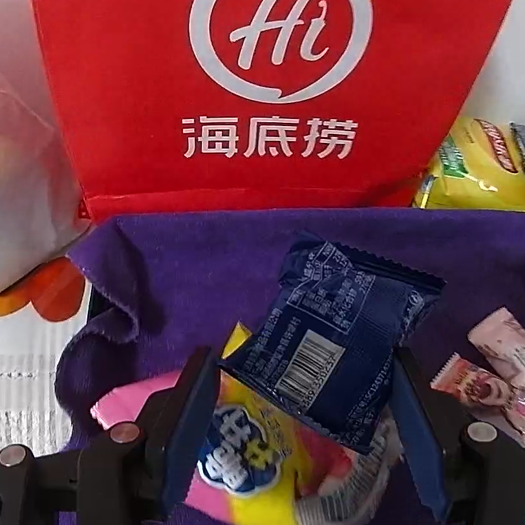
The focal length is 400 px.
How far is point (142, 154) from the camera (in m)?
0.20
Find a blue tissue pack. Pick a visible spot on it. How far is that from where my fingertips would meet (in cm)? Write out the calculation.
Where the fingertips would meet: pixel (300, 358), depth ≈ 13.1 cm
Blue tissue pack: pixel (321, 359), depth ≈ 11.1 cm
Forward = object depth − fingertip depth = 11.1 − 13.1 = -2.0 cm
Right of the fingertips ≈ 0.6 cm
Down from the fingertips ≈ -0.5 cm
Total distance = √(forward² + right² + down²) = √((-2.0)² + 0.6² + (-0.5)²) = 2.1 cm
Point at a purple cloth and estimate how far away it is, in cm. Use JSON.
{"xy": [180, 280], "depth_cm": 24.3}
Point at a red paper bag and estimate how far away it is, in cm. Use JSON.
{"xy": [270, 0], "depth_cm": 14.6}
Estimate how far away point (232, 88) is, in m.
0.18
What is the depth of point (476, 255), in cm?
29.0
